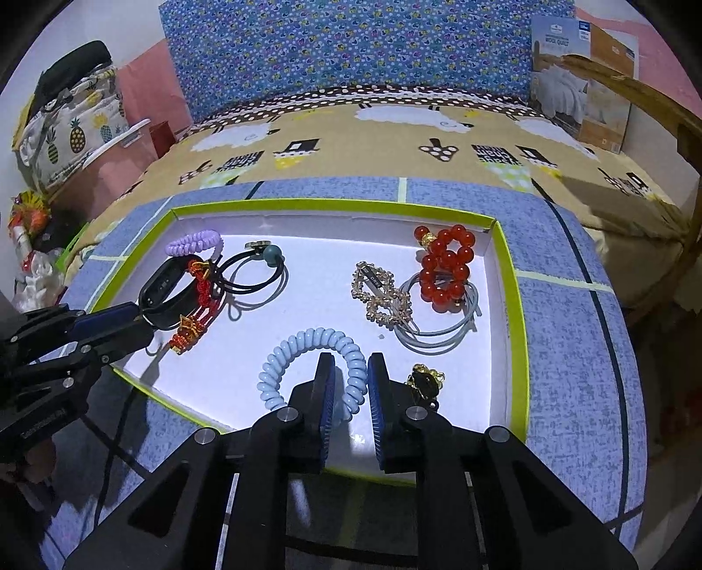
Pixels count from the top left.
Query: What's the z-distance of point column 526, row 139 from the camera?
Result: About 52.6 centimeters.
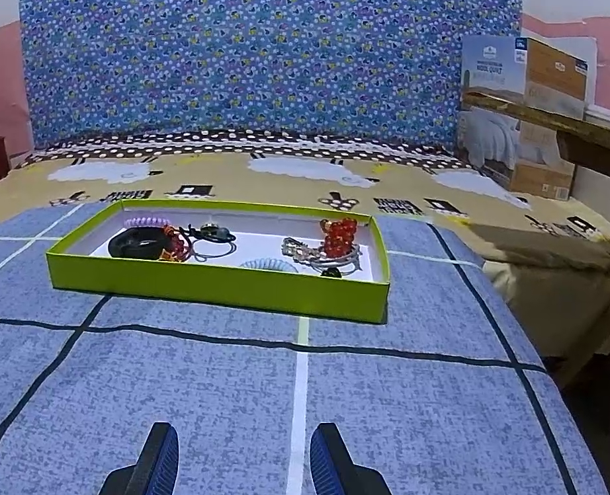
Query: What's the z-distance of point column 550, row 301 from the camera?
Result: About 62.8 centimeters.
